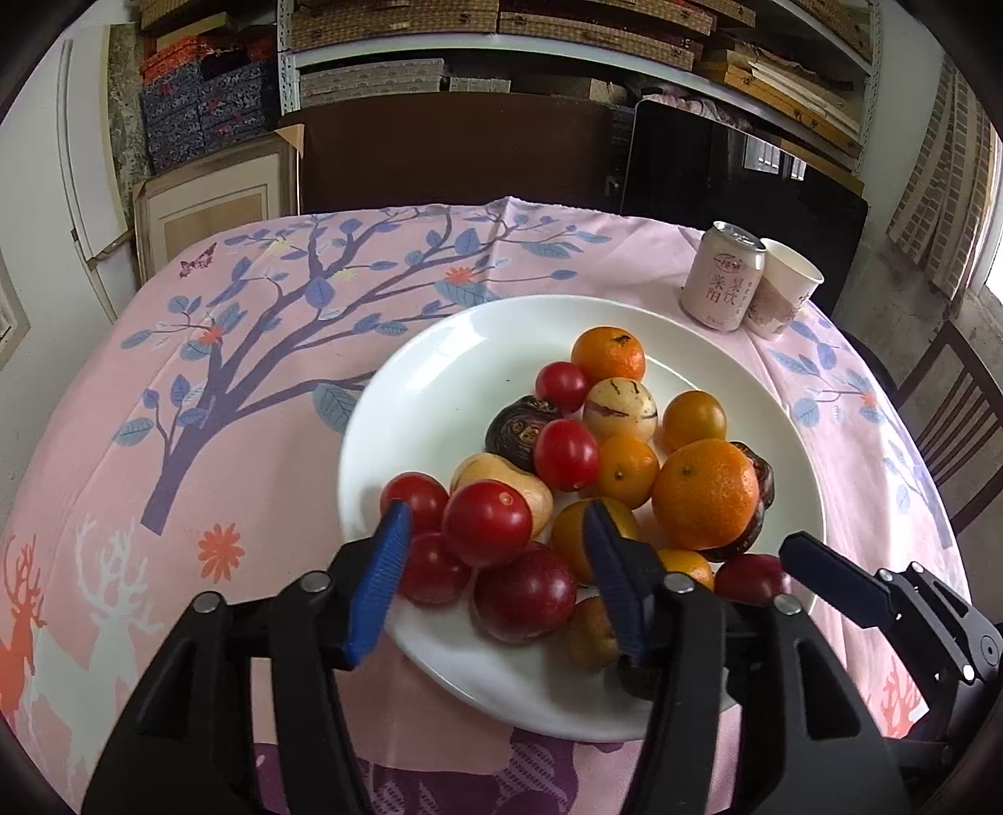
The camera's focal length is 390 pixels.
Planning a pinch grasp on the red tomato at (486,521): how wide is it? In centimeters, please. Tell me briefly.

Roughly 2.9 cm.

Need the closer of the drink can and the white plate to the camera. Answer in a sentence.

The closer one is the white plate.

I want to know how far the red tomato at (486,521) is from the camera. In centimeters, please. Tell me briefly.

Close to 11.5 cm.

